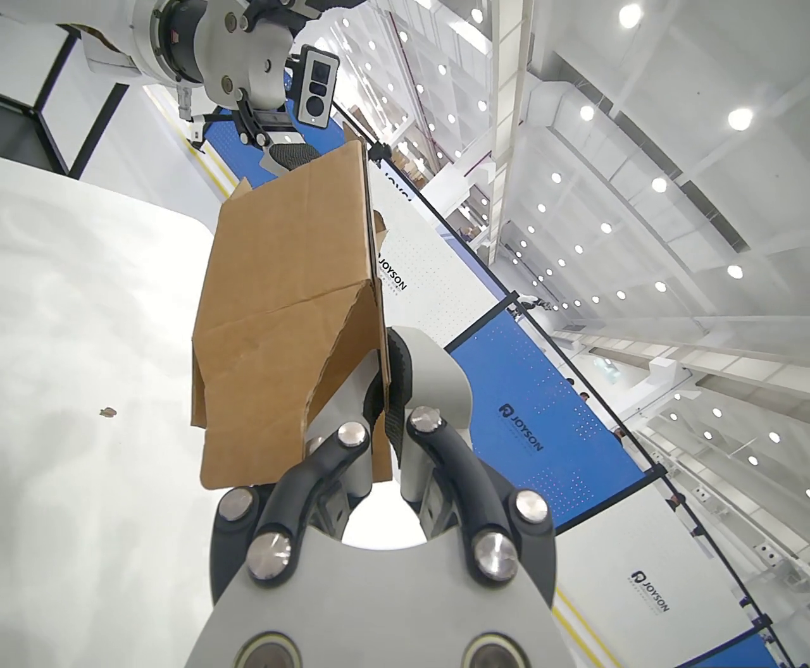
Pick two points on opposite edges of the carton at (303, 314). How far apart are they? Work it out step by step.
Real size ≈ 6.9 cm
Opposite edges: (197, 314), (380, 315)
Size in the image = √((380 − 197)² + (315 − 314)²) = 183 px
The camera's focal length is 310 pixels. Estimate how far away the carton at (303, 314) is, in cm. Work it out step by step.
Distance = focal length × real size ÷ size in the image = 310 × 6.9 ÷ 183 = 11.7 cm
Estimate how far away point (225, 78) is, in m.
0.225
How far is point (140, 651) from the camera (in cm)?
20.1
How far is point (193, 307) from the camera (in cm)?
47.7
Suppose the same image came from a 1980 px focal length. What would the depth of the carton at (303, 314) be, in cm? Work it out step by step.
Distance = focal length × real size ÷ size in the image = 1980 × 6.9 ÷ 183 = 74.7 cm
